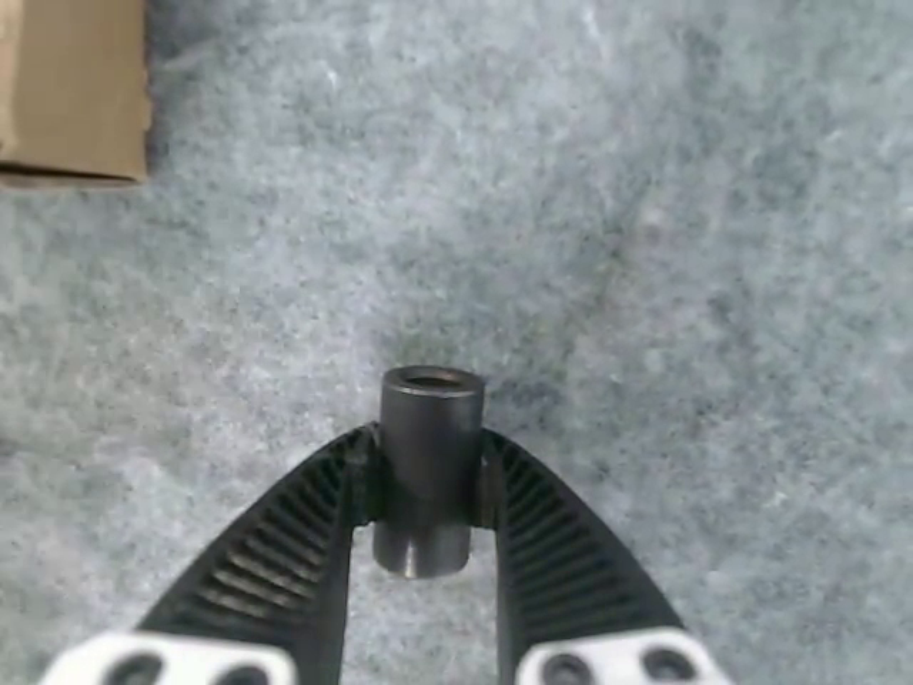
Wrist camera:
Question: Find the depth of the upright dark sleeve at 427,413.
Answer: 11.1 cm.

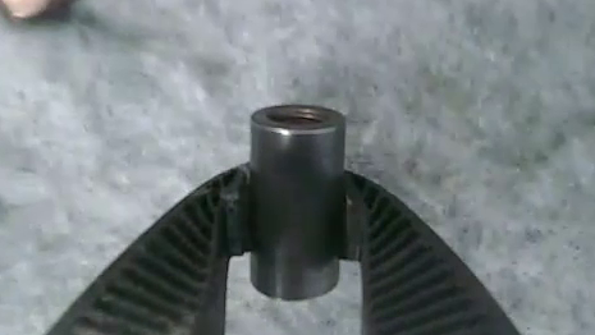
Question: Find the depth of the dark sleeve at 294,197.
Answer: 11.0 cm.

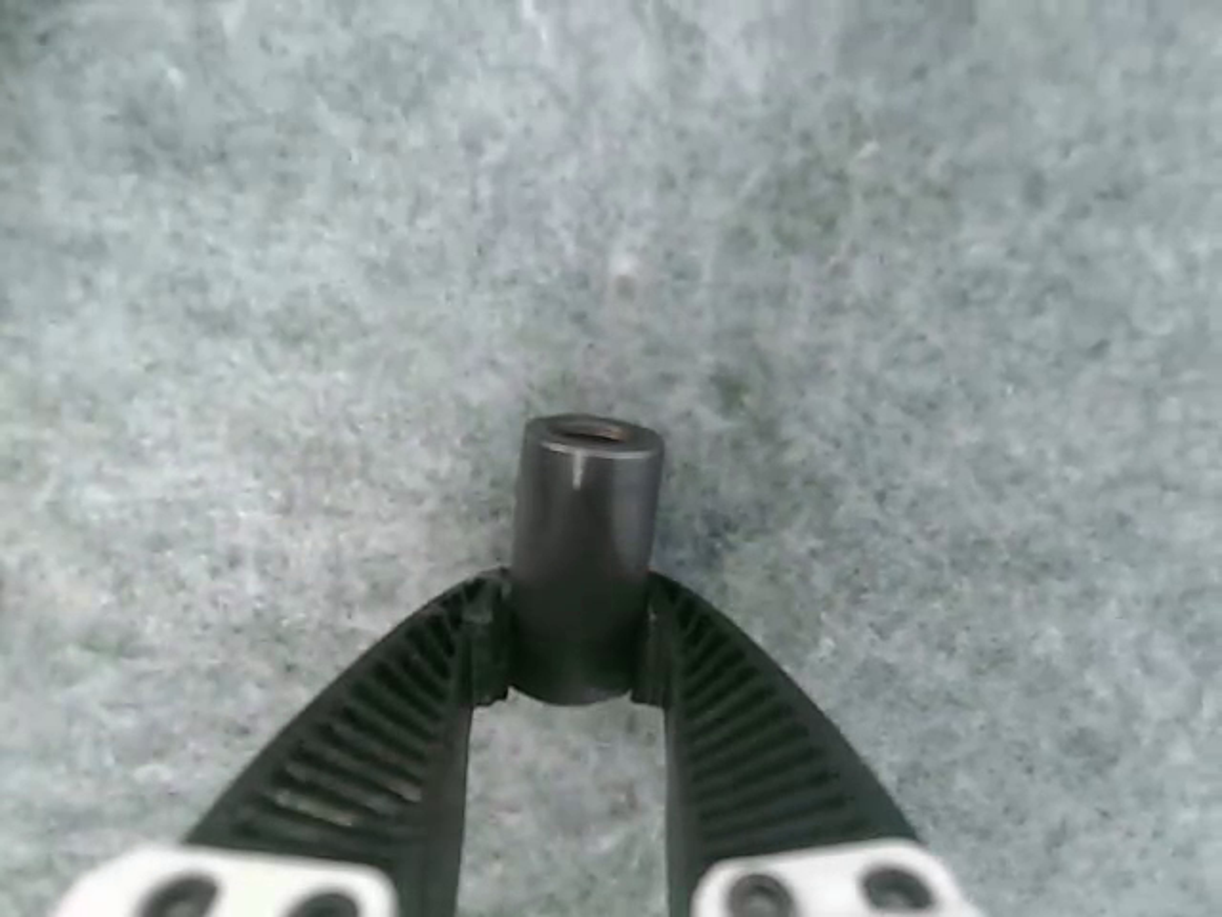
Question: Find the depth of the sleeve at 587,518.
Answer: 10.7 cm.

